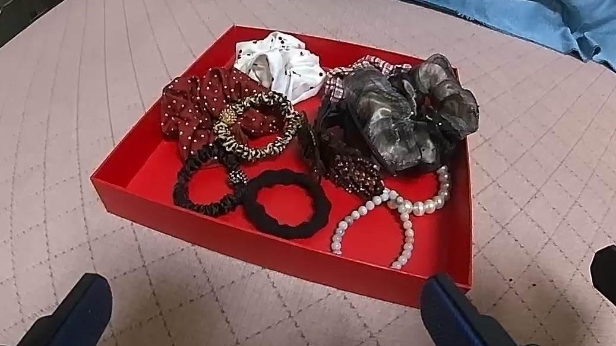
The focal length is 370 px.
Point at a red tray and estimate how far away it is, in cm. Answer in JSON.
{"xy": [140, 162], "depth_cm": 26.8}
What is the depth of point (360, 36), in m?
0.423
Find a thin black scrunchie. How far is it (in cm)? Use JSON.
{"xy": [256, 213], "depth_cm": 23.0}
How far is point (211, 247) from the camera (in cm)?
22.0
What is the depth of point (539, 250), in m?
0.211
